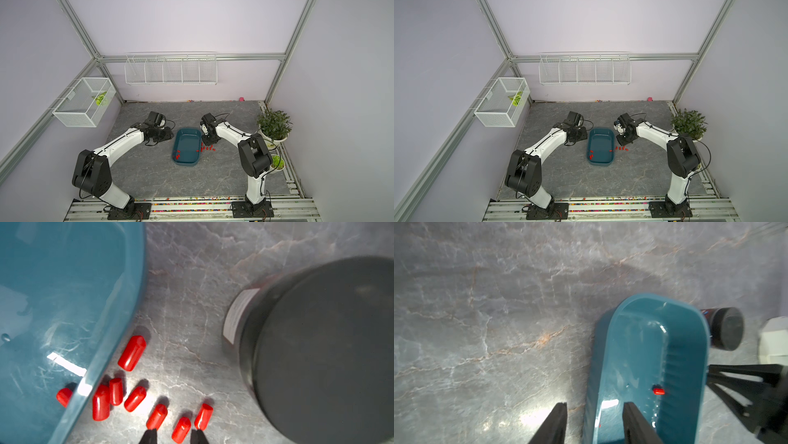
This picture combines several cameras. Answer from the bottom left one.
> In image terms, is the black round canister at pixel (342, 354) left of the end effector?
No.
